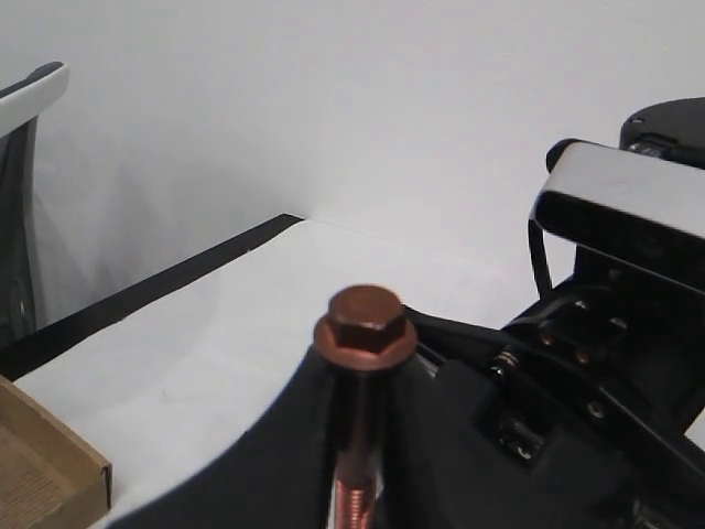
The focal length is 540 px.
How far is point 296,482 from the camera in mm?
68

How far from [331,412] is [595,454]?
9.7 centimetres

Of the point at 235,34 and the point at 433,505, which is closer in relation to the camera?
the point at 433,505

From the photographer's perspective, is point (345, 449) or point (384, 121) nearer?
point (345, 449)

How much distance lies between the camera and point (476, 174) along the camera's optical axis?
0.76 m

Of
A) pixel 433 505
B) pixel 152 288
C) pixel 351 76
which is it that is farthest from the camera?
pixel 351 76

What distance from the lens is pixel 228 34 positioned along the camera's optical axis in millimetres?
833

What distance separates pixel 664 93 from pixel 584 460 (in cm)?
58.6

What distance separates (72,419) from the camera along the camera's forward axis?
463mm

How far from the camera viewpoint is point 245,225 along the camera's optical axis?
97.7 cm

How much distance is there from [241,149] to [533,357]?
2.633 feet

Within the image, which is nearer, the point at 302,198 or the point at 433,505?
the point at 433,505

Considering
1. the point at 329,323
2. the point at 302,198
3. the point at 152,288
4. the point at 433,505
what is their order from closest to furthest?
the point at 433,505 → the point at 329,323 → the point at 152,288 → the point at 302,198

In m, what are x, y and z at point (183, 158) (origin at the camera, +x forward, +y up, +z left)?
(0.981, 0.149, 0.306)

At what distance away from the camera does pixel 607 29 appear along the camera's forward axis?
0.61 m

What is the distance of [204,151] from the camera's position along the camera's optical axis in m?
0.95

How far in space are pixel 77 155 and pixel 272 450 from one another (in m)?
1.18

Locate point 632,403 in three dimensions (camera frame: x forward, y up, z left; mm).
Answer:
(160, -47, -81)

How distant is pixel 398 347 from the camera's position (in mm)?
101

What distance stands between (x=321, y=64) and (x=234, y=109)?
0.19 metres

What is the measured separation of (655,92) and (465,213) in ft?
0.91

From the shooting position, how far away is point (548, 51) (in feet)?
2.12

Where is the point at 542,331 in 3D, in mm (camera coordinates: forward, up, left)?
(177, -29, -61)
